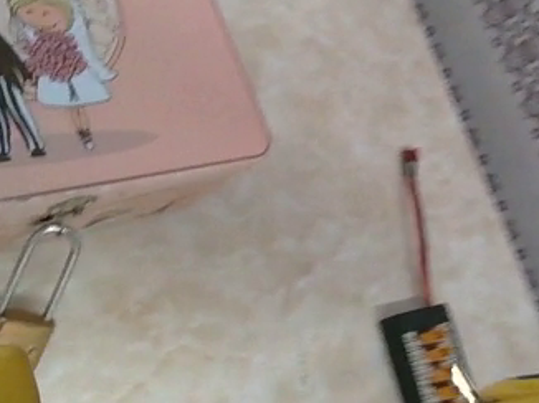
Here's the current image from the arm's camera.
Q1. Could the gripper sweep through the whole left half of the photo and hit the part of the pink tin box at (159,58)?
A1. Yes

Q2. Is the pixel column number of the brass padlock at (23,308) lower than that of the image's centre column?
A2. Yes

Q3. Splitting the image down the middle and listing items per half, on which half's list, left or right, does the pink tin box at (159,58) appear?
A3. Left

Q4. In the camera view, which side of the brass padlock at (23,308), left or right, faces toward the gripper?
A4. Right

